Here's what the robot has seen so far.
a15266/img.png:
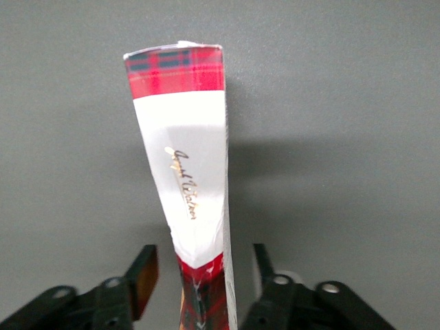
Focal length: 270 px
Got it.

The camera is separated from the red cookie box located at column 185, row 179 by 11.2 centimeters.
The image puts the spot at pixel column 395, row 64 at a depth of 20.0 centimeters.
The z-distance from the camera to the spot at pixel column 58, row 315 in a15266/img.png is 9.6 centimeters.
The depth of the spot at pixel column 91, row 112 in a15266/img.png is 21.5 centimeters.
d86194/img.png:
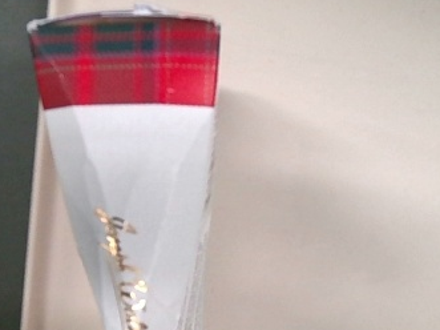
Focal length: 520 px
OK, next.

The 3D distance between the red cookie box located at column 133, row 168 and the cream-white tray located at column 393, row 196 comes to 20.8 centimeters.
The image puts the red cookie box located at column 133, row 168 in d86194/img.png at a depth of 12.7 centimeters.
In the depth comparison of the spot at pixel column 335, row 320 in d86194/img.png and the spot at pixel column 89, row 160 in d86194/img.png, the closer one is the spot at pixel column 89, row 160 in d86194/img.png.
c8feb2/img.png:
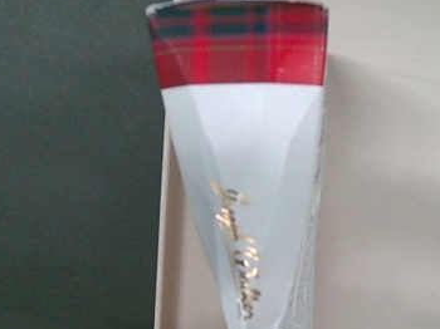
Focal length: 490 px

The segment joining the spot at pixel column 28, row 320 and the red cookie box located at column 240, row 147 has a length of 18.2 centimeters.
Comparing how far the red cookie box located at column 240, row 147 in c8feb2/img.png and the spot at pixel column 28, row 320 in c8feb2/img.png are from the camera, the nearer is the red cookie box located at column 240, row 147 in c8feb2/img.png.
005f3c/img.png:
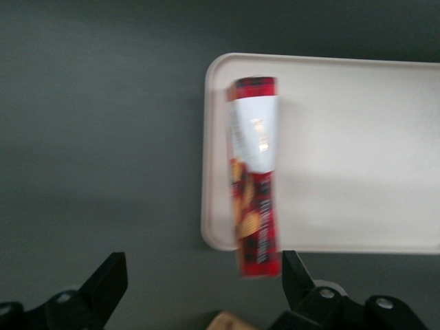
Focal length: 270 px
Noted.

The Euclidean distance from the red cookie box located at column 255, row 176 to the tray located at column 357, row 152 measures 19.1 centimeters.
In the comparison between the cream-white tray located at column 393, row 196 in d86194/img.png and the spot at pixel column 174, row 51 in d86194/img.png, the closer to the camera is the spot at pixel column 174, row 51 in d86194/img.png.
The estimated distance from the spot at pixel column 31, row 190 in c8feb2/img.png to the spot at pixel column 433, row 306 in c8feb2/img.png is 20.5 centimeters.
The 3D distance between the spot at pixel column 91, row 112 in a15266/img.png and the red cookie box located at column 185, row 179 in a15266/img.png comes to 14.5 centimeters.
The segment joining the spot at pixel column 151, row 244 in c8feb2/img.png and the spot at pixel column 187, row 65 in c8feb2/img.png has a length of 13.3 centimeters.
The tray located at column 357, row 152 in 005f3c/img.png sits 36.7 centimeters from the camera.
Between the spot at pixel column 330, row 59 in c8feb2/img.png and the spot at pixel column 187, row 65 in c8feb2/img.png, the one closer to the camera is the spot at pixel column 187, row 65 in c8feb2/img.png.
